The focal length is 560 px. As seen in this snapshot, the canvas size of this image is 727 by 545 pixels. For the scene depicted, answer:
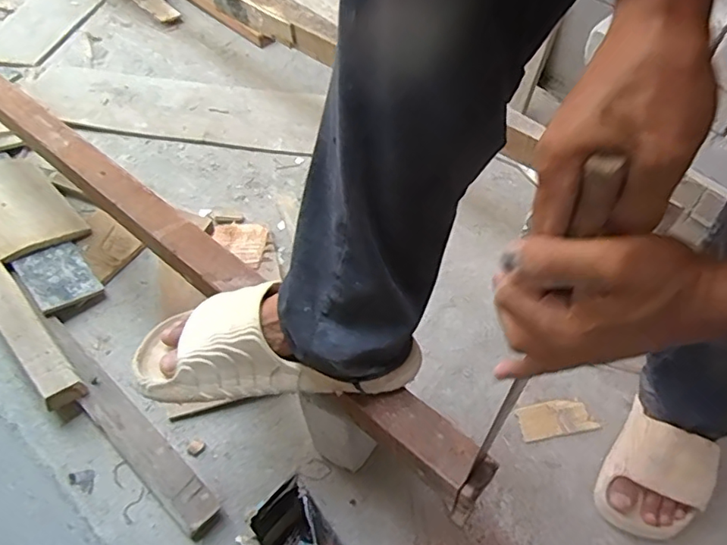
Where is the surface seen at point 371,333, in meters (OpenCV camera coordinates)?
(0.007, 0.059, 0.534)

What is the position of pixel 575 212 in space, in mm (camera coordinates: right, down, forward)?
(120, -34, 313)

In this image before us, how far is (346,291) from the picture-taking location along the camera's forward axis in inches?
19.73

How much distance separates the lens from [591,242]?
298mm

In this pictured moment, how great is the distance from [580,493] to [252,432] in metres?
0.48

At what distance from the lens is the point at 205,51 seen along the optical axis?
148.2 cm

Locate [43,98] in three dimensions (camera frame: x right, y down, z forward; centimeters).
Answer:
(-76.4, -41.7, 135.1)

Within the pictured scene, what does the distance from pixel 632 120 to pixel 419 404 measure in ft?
1.26

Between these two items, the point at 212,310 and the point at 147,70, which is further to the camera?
the point at 147,70

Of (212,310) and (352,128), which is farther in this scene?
(212,310)

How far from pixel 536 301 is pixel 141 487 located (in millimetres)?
693

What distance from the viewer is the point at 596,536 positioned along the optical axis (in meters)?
0.75

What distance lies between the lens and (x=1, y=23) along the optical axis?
1613mm

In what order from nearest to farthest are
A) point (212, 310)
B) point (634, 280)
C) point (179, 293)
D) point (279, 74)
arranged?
point (634, 280)
point (212, 310)
point (179, 293)
point (279, 74)

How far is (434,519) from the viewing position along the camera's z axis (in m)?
0.77

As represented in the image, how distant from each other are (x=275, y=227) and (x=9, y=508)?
0.59 m

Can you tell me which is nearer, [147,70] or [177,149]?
[177,149]

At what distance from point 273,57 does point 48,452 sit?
104.1 centimetres

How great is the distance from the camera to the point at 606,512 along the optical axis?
0.75 m

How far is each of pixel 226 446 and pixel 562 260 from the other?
26.26 inches

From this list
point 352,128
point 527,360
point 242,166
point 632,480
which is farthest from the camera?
point 242,166

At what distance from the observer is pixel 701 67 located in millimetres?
259

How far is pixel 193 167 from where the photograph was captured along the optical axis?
1204 millimetres
